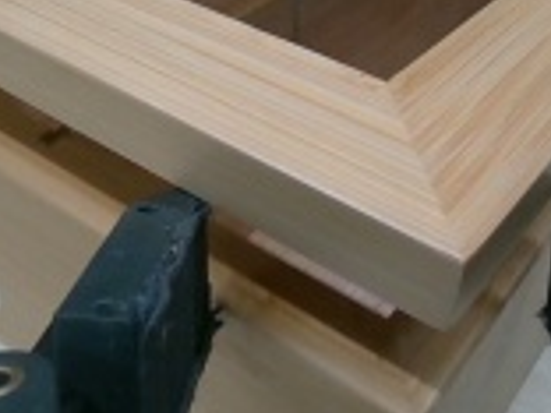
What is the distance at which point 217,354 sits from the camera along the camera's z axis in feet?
0.340

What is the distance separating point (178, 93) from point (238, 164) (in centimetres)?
1.3

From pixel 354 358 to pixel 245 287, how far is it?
1.6cm

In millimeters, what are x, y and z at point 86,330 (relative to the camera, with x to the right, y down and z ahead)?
(-16, 11, 67)

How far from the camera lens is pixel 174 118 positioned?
0.090 meters

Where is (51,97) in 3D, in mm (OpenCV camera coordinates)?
(-30, -15, 106)

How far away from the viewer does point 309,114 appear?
0.300ft

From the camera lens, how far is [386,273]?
8.3cm

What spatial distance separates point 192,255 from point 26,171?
0.050 m

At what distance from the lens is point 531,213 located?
8.8 centimetres

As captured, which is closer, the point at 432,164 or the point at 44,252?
the point at 432,164

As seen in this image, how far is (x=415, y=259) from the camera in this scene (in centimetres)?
7.9

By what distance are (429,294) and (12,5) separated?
0.072 metres

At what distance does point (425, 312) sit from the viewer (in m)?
0.082

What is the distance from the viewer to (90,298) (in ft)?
0.231

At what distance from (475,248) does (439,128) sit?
0.76 inches

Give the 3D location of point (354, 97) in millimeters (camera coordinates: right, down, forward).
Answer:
(10, -14, 94)

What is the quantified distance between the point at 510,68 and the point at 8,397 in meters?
0.074

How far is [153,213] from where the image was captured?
89 mm
